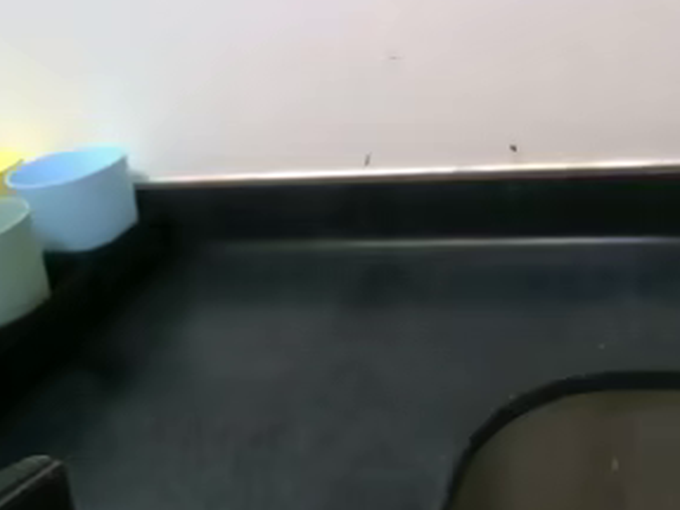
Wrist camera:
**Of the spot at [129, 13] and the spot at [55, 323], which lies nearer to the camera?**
the spot at [55, 323]

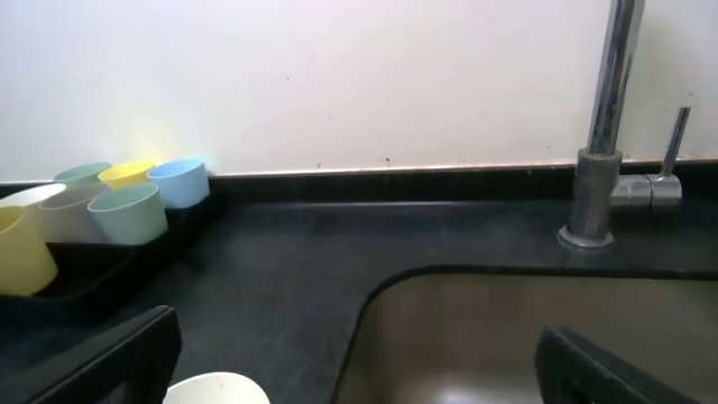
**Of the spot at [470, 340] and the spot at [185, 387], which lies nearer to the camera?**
the spot at [185, 387]

